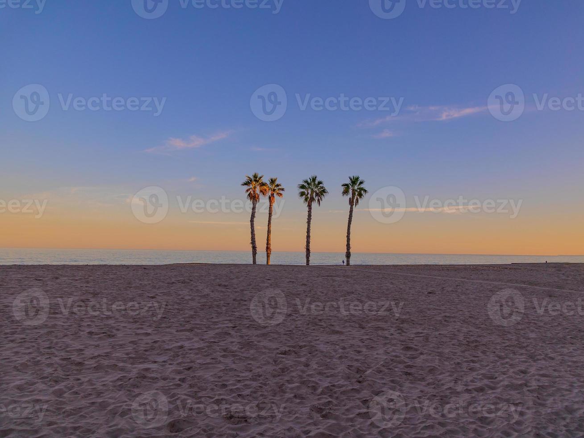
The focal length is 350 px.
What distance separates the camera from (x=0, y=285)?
18630 millimetres

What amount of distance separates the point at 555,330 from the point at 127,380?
48.3 ft

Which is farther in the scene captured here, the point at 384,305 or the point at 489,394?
the point at 384,305

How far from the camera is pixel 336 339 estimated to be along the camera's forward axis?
1121 cm

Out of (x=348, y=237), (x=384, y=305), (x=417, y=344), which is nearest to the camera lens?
(x=417, y=344)

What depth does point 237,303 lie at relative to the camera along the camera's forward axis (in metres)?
16.3

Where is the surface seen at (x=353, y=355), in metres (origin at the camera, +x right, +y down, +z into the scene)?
(1.73, 3.82, 9.77)

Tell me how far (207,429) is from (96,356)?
481 cm

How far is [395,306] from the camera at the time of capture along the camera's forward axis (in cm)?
1684

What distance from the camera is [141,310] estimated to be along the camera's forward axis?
1442 centimetres

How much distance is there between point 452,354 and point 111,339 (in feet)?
33.2

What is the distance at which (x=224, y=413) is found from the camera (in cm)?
651

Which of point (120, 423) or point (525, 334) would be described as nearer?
point (120, 423)

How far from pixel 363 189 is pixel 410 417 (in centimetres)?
5315

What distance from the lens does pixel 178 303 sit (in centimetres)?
1601

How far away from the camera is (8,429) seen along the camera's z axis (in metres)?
5.75

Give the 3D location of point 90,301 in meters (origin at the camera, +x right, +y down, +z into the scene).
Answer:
(-8.97, 3.68, 15.80)

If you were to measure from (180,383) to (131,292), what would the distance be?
11837 mm

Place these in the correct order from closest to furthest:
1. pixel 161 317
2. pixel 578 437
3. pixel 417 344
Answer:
pixel 578 437 < pixel 417 344 < pixel 161 317

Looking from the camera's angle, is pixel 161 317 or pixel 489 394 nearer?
pixel 489 394

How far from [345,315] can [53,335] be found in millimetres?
10336

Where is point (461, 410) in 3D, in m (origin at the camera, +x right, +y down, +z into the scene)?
(3.32, 3.74, 6.77)

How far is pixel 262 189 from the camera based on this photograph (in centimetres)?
5634
